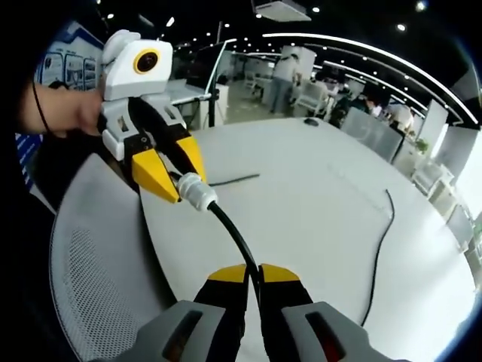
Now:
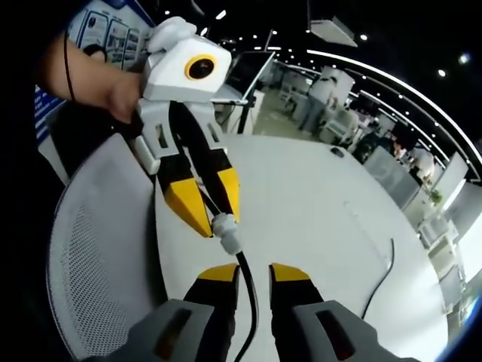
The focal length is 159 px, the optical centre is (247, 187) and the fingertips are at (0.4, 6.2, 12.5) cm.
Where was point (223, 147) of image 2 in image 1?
[181, 122]
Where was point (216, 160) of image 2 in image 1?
[174, 132]
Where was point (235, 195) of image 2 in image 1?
[197, 158]
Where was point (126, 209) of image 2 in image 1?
[117, 220]
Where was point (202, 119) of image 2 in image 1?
[159, 105]
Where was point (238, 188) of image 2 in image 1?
[200, 153]
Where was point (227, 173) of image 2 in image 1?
[186, 141]
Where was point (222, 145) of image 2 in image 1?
[180, 121]
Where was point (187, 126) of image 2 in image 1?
[145, 112]
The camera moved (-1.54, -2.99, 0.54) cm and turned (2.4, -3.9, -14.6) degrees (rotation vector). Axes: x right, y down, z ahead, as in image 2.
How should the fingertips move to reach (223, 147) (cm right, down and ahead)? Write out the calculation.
In image 1: (181, 122)
Lens distortion: too large to triangulate
Estimated depth ≈ 14.5 cm
Right of the camera ≈ -2.3 cm
Down from the camera ≈ -3.8 cm
From the fingertips = (right, down, depth) − fingertips = (-2.3, -3.8, 14.5) − (0.4, 6.2, 12.5) = (-2.7, -10.0, 2.0) cm
Would closing now pinch that exact spot? no
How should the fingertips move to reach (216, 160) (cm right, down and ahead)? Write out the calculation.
In image 1: (174, 132)
Lens distortion: too large to triangulate
Estimated depth ≈ 13.6 cm
Right of the camera = (x − centre x) × depth ÷ focal length = (216 − 247) × 13.6 ÷ 159 = -2.7 cm
Down from the camera = (y − centre y) × depth ÷ focal length = (160 − 187) × 13.6 ÷ 159 = -2.3 cm
From the fingertips = (right, down, depth) − fingertips = (-2.7, -2.3, 13.6) − (0.4, 6.2, 12.5) = (-3.1, -8.5, 1.1) cm
Would closing now pinch that exact spot? no
